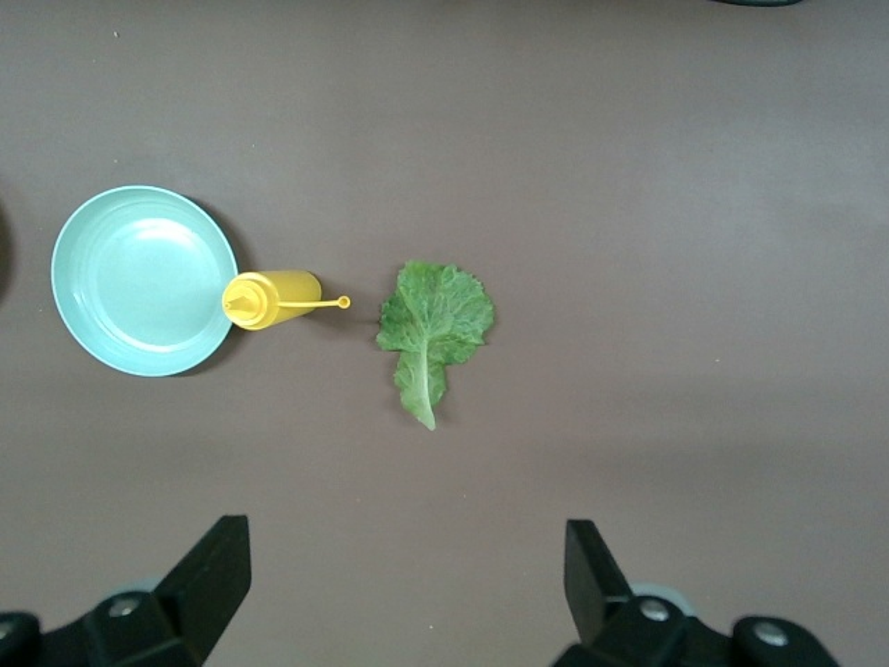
Prompt: How far apart are the jaw tips and the leaf near (436, 318)?
A) 41.0 centimetres
B) 25.8 centimetres
Response: A

